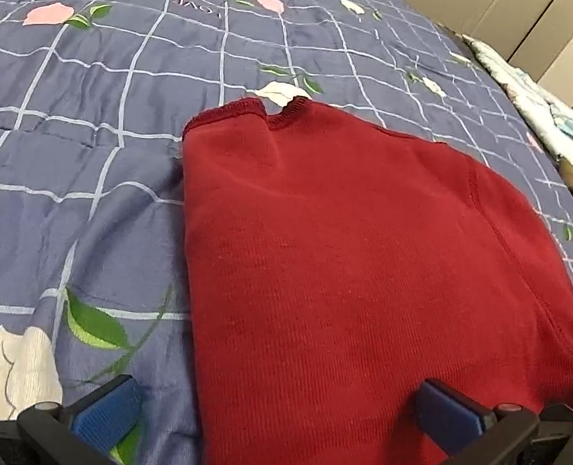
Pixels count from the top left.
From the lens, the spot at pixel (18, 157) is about 7.3 inches away.
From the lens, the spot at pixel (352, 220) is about 7.5 inches away.
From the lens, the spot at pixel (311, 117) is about 9.2 inches away.
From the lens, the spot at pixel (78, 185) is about 7.5 inches away.
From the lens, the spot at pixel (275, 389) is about 5.2 inches away.
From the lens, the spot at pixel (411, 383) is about 5.5 inches away.
